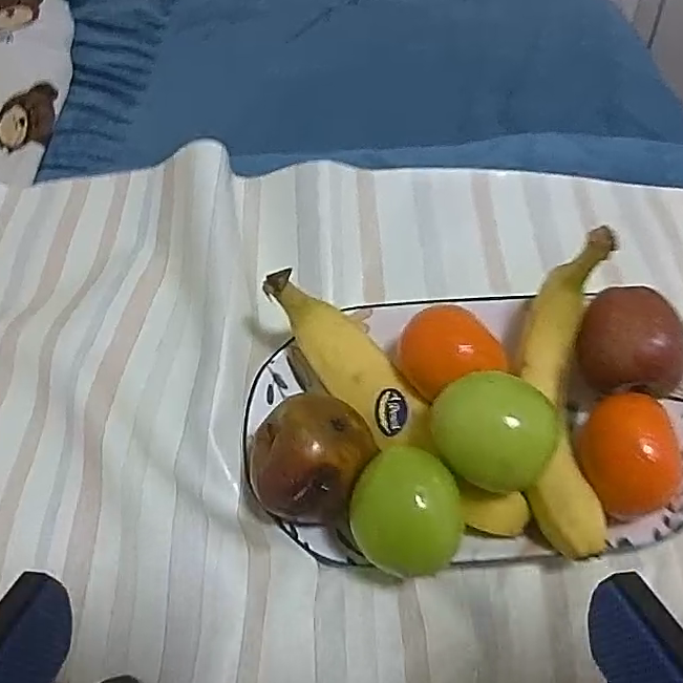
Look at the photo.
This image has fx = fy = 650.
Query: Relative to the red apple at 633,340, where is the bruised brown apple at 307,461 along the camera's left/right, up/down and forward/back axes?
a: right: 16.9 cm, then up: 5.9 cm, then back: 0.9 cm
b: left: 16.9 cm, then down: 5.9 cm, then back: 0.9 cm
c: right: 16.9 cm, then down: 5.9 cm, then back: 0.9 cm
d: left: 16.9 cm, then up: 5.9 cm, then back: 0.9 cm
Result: b: left: 16.9 cm, then down: 5.9 cm, then back: 0.9 cm
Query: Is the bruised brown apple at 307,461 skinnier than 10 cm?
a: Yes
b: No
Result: a: Yes
